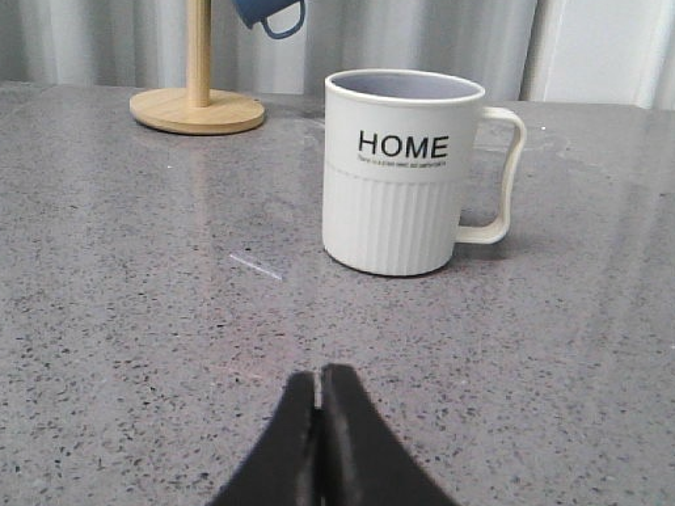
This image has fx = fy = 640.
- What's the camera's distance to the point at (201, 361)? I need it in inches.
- 10.9in
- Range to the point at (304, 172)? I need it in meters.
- 0.505m
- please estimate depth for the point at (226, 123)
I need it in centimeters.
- 57.8cm
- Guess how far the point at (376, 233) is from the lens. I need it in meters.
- 0.345m
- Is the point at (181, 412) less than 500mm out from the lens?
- Yes
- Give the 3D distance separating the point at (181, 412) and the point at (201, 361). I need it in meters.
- 0.033m
